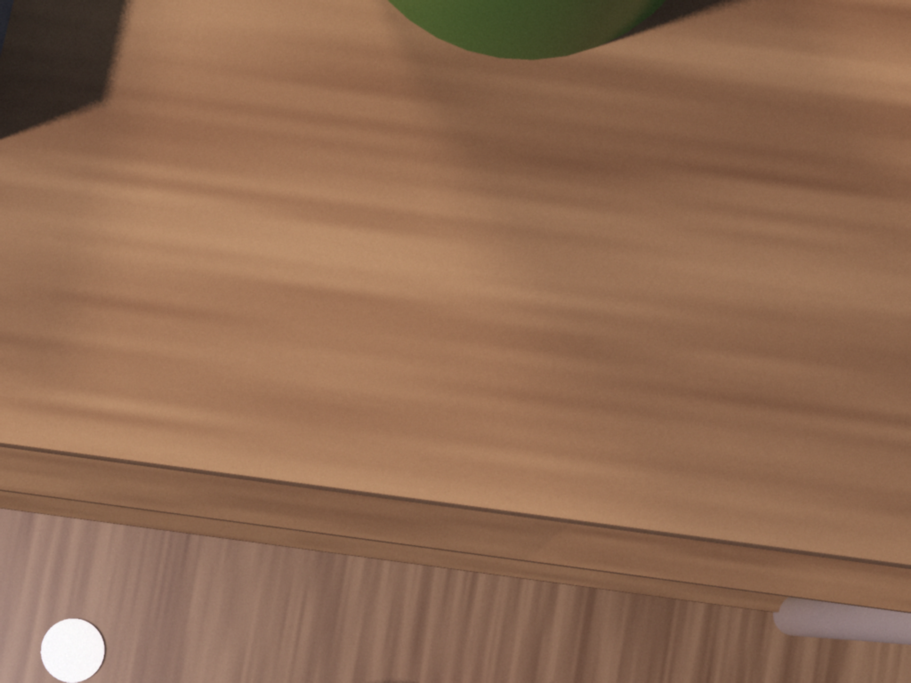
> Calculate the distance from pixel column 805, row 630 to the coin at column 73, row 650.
29.0 cm.
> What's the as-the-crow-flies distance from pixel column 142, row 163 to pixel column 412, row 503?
27.8 cm.
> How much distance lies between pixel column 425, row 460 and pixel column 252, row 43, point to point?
7.1 cm.
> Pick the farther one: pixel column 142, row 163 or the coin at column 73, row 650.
The coin at column 73, row 650.
